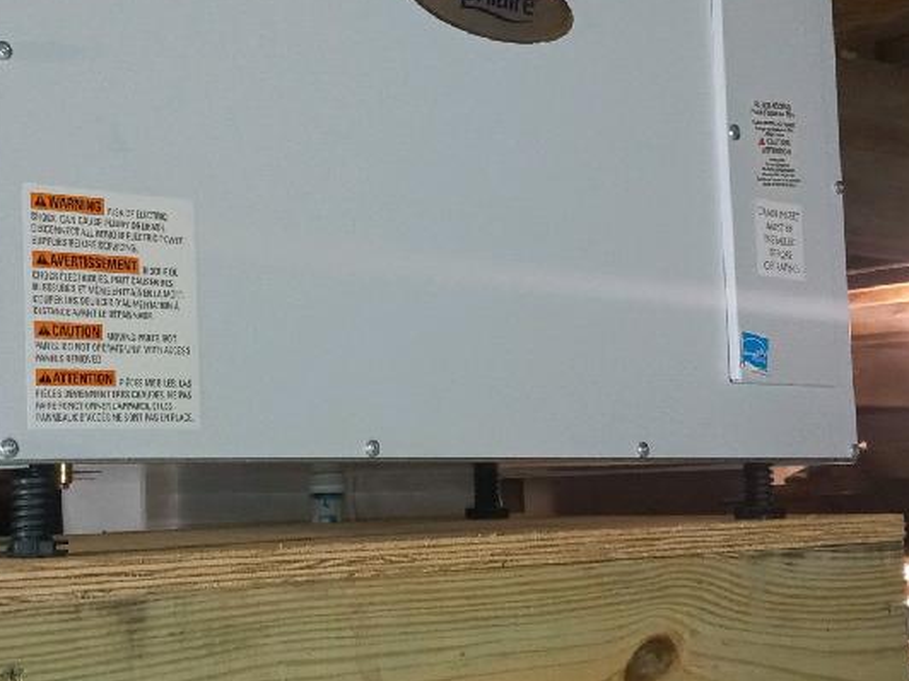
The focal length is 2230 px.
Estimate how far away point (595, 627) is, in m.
1.083
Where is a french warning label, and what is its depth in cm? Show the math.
Location: (111, 309)
Edges: (96, 193), (127, 425)
Size in pixels = √((127 − 96)² + (425 − 193)²) = 234 px
Real size ≈ 9.7 cm
Distance from the camera = focal length × real size ÷ size in pixels = 2230 × 9.7 ÷ 234 = 92.4 cm
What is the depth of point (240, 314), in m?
0.961
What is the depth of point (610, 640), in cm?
109.0
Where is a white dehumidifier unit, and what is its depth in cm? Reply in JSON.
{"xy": [252, 116], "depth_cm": 97.8}
